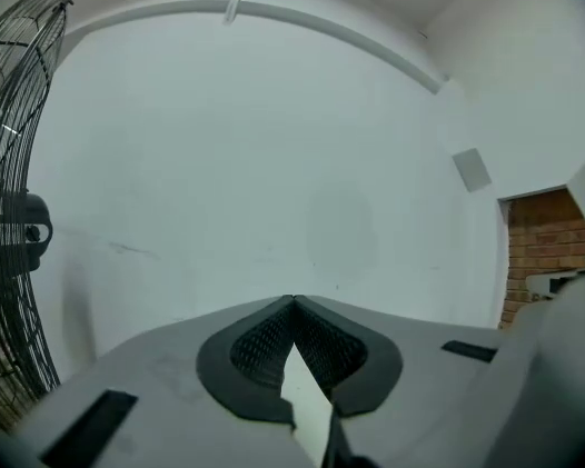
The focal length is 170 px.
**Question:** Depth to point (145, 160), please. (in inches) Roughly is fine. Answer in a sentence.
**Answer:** Looking through the camera, point (145, 160) is about 12 inches away.

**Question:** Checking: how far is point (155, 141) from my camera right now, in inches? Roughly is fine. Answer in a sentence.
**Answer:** The picture puts point (155, 141) at a depth of 12 inches.

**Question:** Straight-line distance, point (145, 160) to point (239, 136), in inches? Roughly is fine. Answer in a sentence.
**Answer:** A straight line from point (145, 160) to point (239, 136) would be 10 inches long.

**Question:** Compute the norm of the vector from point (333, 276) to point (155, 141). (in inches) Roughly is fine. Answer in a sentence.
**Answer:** distance from point (333, 276) to point (155, 141) is roughly 23 inches

